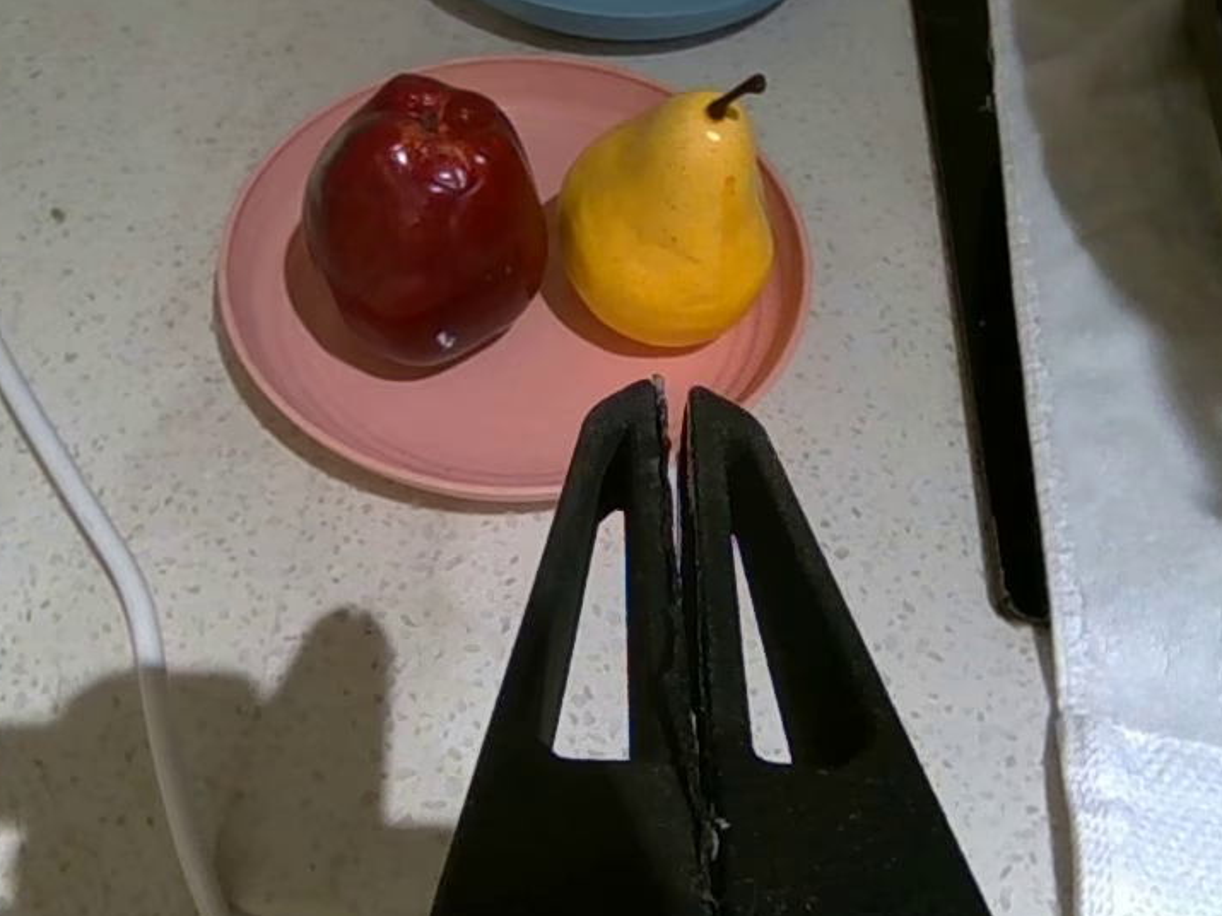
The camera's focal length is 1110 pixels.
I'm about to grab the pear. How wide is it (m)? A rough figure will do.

I'd put it at 0.06 m.

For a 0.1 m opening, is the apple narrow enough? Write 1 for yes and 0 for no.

1

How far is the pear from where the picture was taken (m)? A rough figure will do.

The depth is 0.33 m.

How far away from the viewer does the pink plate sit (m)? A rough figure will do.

That's 0.34 m.

